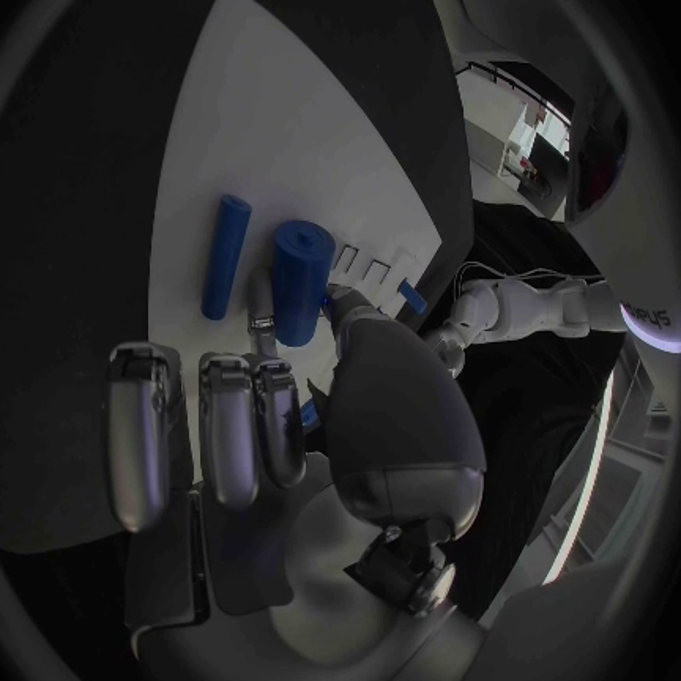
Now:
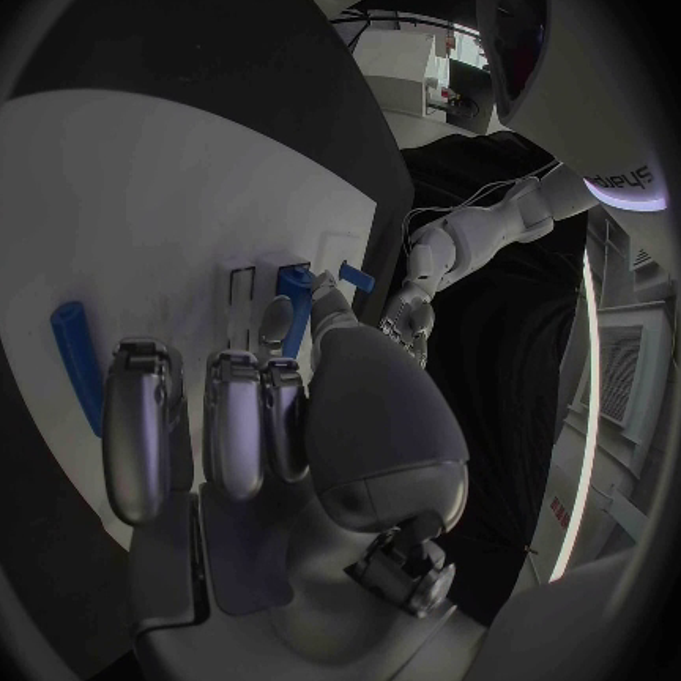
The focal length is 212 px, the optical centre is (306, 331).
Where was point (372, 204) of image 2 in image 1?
[439, 240]
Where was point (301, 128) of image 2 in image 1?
[413, 156]
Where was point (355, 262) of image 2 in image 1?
[412, 283]
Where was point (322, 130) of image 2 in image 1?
[425, 163]
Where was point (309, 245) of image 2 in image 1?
[389, 252]
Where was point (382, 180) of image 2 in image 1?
[451, 223]
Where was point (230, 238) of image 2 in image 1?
[344, 216]
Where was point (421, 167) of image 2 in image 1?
[486, 225]
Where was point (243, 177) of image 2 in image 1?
[368, 175]
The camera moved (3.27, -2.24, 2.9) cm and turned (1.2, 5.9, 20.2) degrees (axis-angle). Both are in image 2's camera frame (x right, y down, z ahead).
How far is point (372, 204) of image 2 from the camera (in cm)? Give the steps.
Match in image 1: (439, 240)
Lens distortion: too large to triangulate
Depth ≈ 28.3 cm
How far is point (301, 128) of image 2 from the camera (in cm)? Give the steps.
Match in image 1: (413, 156)
Lens distortion: too large to triangulate
Depth ≈ 12.4 cm
